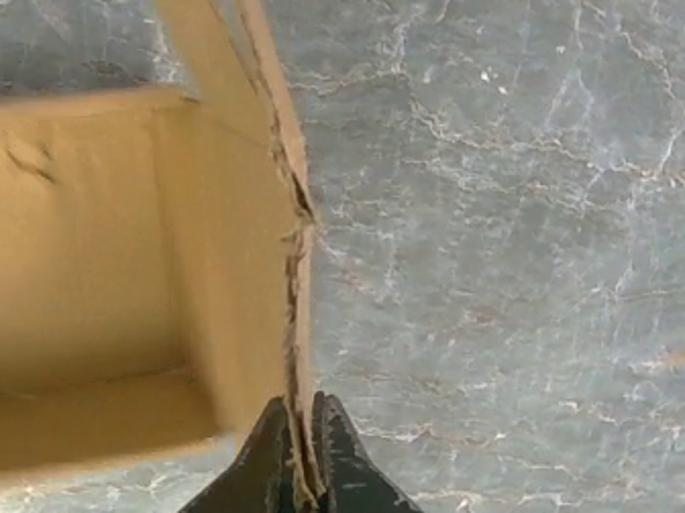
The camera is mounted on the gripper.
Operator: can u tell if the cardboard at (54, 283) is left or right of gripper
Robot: left
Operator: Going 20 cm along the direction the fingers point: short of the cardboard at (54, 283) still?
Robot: no
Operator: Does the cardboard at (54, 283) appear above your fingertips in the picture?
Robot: yes
